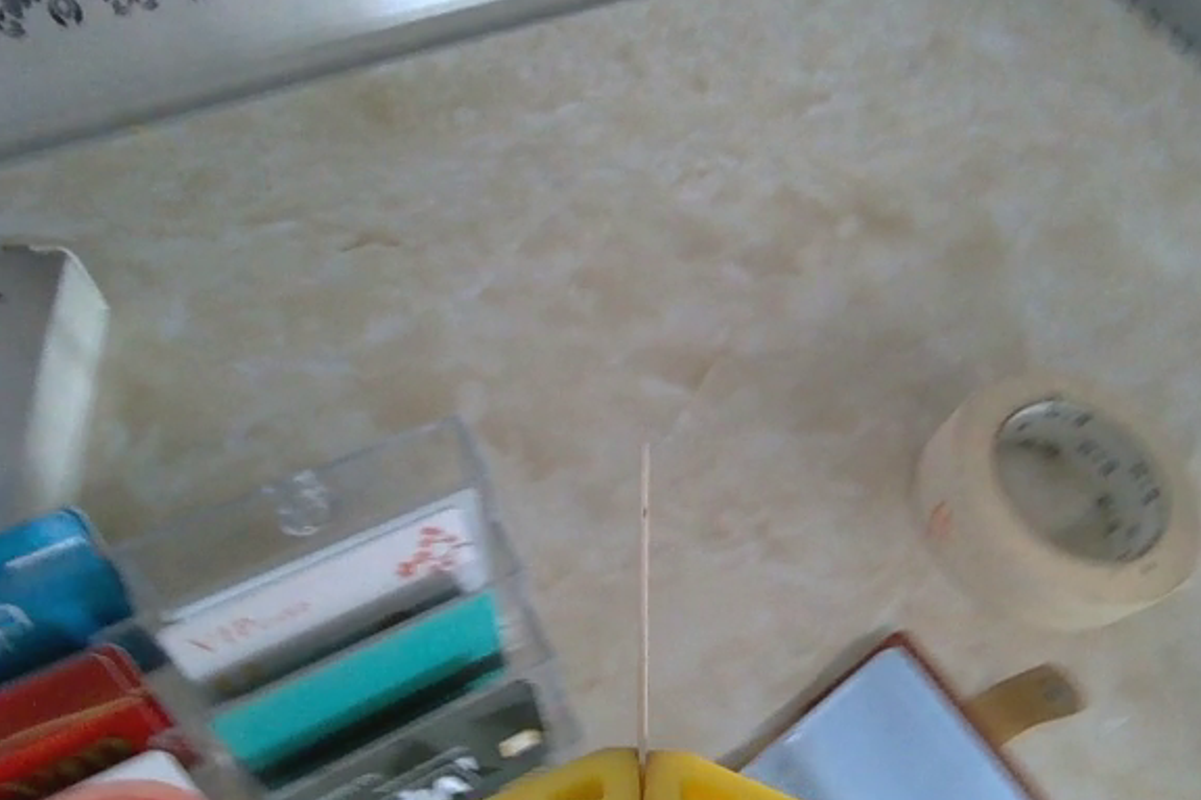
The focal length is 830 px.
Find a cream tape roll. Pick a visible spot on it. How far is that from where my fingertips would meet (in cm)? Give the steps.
Where the fingertips would meet: pixel (642, 795), depth ≈ 9.4 cm
Cream tape roll: pixel (1057, 504), depth ≈ 39.1 cm
Ahead = object depth − fingertip depth = 39.1 − 9.4 = 29.7 cm
Right of the fingertips ≈ 20.1 cm
Down from the fingertips ≈ -3.0 cm
Straight-line distance = √(ahead² + right² + down²) = √(29.7² + 20.1² + (-3.0)²) = 36.0 cm
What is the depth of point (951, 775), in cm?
31.4
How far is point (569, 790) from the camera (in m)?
0.080
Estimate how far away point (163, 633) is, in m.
0.215
